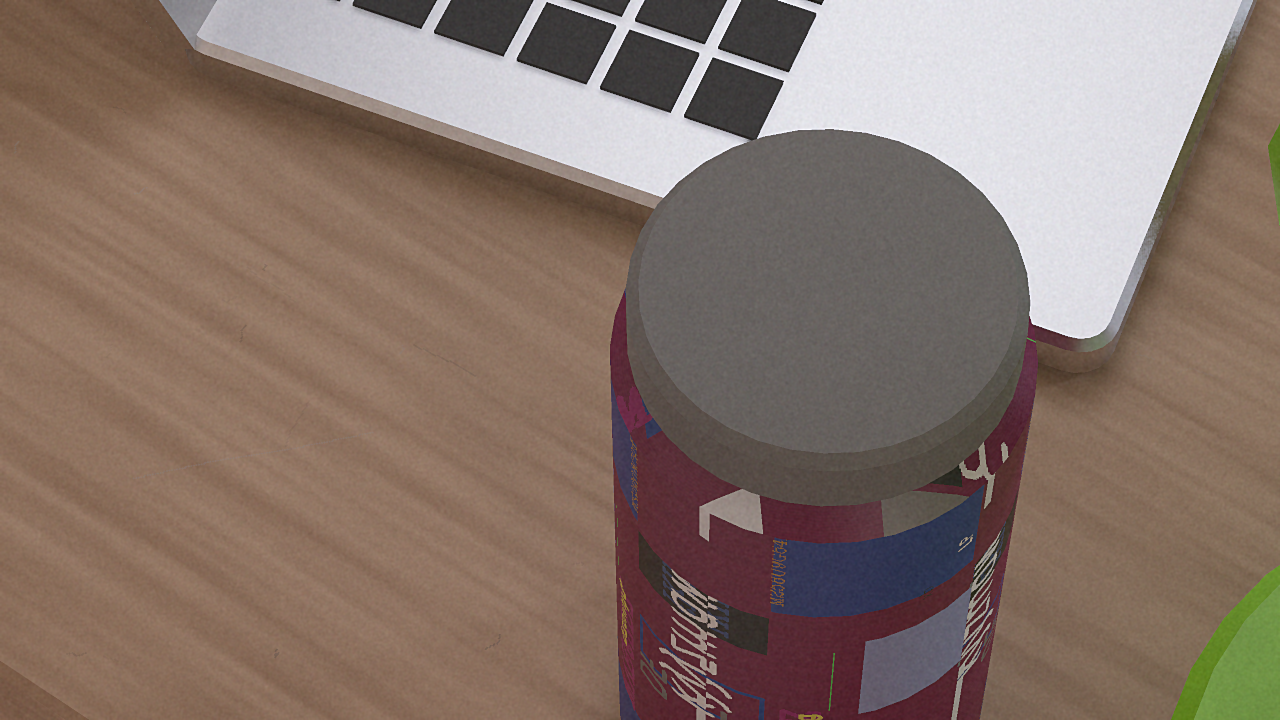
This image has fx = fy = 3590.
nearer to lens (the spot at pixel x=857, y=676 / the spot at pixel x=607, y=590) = The spot at pixel x=857, y=676
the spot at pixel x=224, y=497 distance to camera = 71.5 cm
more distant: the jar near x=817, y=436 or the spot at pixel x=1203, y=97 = The spot at pixel x=1203, y=97
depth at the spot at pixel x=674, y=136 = 74.5 cm
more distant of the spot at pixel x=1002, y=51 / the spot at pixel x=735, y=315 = The spot at pixel x=1002, y=51
